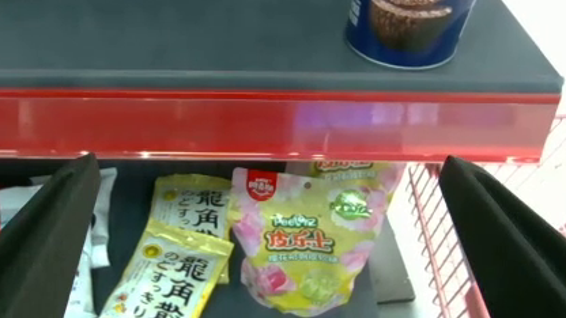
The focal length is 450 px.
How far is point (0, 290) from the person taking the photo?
7.2 centimetres

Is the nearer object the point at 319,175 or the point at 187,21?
the point at 187,21

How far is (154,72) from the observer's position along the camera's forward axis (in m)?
0.239

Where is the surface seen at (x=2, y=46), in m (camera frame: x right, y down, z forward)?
(-0.167, -0.067, 0.253)

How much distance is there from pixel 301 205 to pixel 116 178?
0.374m

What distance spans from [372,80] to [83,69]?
158 mm

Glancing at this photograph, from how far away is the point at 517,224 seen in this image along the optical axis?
0.104m

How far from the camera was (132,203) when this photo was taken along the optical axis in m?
0.700

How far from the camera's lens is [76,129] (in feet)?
0.768

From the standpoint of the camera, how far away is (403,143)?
263 mm

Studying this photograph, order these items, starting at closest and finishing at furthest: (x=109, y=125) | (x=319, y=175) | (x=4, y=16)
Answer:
1. (x=109, y=125)
2. (x=4, y=16)
3. (x=319, y=175)

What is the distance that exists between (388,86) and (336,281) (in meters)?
0.361

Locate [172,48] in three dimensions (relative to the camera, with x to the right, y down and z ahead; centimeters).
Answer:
(-6.5, -6.5, 26.1)

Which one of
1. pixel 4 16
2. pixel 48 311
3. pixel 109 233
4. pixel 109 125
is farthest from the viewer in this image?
pixel 109 233

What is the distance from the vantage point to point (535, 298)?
9.0 centimetres

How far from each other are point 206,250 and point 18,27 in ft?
1.387

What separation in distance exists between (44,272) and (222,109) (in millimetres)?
166

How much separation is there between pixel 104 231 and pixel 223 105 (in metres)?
0.494

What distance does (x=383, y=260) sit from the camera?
1104mm

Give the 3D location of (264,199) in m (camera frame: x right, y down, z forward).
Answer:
(-0.022, 0.046, 0.511)

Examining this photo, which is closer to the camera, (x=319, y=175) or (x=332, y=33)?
(x=332, y=33)

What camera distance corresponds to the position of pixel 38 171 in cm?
69.1
